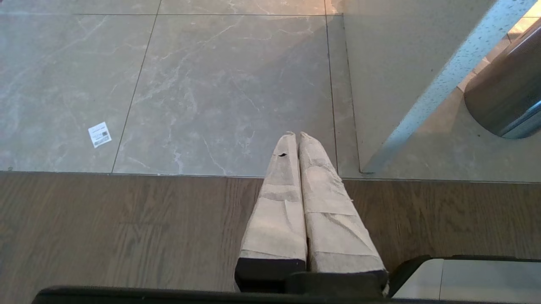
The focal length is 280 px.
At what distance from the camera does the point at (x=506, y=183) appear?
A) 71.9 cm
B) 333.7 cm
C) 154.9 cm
A)

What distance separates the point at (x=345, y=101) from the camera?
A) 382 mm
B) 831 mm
B)

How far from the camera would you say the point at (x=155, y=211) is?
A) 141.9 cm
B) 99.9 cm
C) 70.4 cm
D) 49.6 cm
C)

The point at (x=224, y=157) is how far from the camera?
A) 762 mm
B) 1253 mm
A)

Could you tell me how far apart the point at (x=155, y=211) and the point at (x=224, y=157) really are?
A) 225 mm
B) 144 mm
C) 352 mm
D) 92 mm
A)

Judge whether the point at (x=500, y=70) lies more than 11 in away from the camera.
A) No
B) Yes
B)

